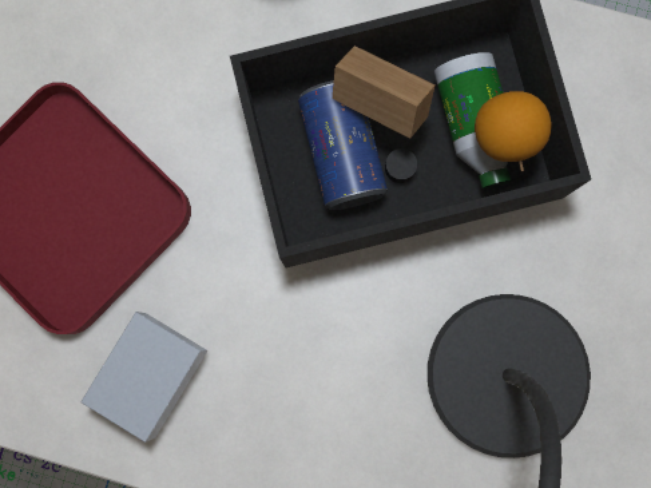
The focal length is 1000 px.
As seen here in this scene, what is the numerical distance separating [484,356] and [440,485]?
14.0 cm

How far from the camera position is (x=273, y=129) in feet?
3.478

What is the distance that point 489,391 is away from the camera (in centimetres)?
101.5

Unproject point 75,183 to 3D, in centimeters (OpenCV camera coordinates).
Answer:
(-26.6, -6.4, 105.6)

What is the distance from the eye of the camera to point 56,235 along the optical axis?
3.448ft

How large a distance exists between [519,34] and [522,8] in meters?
0.039

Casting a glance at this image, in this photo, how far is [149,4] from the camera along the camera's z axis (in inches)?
42.47

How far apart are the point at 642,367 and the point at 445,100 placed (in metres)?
0.339

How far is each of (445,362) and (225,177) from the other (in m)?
0.301

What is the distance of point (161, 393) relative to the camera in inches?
38.56

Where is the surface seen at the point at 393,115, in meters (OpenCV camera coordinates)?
(0.065, -0.123, 0.955)

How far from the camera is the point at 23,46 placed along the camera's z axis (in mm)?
1076

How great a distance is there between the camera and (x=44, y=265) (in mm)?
1048

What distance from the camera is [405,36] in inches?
39.51

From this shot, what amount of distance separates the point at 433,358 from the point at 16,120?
1.645 feet

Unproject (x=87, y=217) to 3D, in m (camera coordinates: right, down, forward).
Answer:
(-0.252, -0.028, 1.053)

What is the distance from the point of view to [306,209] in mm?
1051
